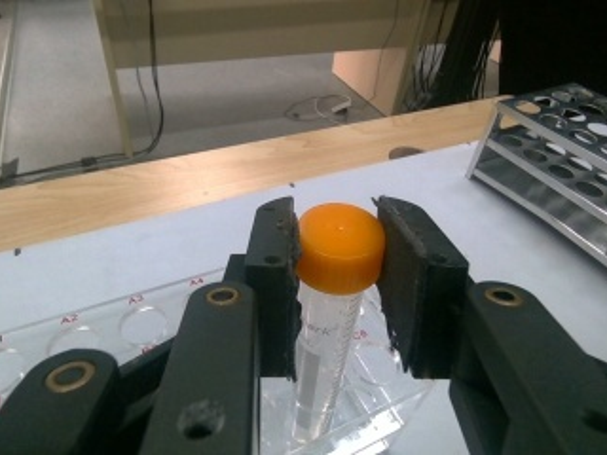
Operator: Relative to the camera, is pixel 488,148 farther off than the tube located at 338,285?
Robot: yep
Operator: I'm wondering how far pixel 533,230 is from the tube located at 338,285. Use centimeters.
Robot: Just about 28.7cm.
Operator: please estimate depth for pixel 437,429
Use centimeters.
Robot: The camera is 20.4cm from pixel 437,429.
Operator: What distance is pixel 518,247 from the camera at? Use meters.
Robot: Maybe 0.310m.
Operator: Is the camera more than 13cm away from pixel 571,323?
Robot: yep
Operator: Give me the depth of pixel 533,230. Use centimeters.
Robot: Roughly 32.6cm.
